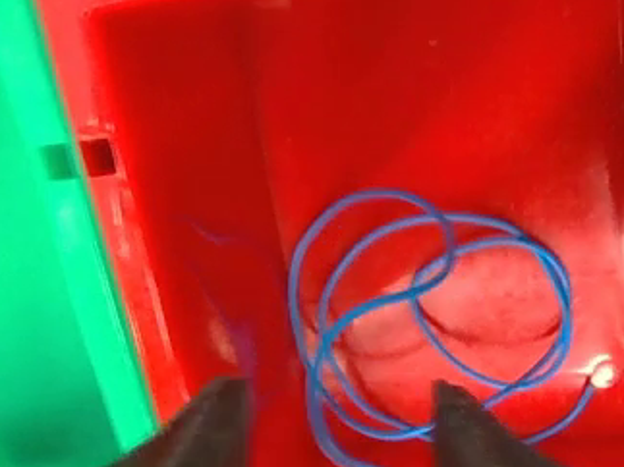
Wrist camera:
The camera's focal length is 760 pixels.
The spot at pixel (339, 323) is how far from the camera?
Maybe 23.1 cm.

Please tell me the depth of the spot at pixel (358, 161) as seen from the camera.
Looks like 21.5 cm.

Assess if the spot at pixel (329, 400) is at a larger distance from the camera than the spot at pixel (39, 51). (yes/no)
Yes.

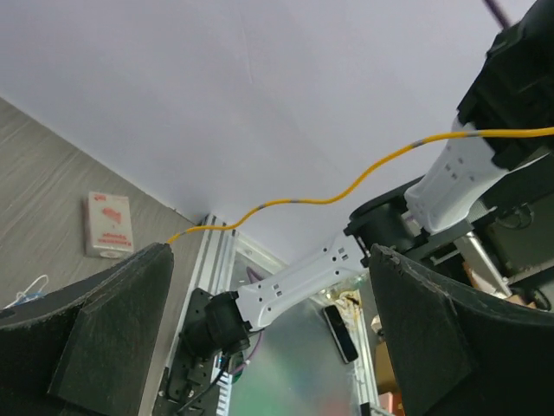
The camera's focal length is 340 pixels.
The spot at pixel (427, 30) is how far from the camera?
Maybe 54.2 cm.

Please tell me the depth of the spot at pixel (501, 162) as seen from the camera.
Looks like 26.3 cm.

Assess if the spot at pixel (267, 123) is at a larger distance from the camera than the spot at pixel (109, 324). (yes/no)
Yes.

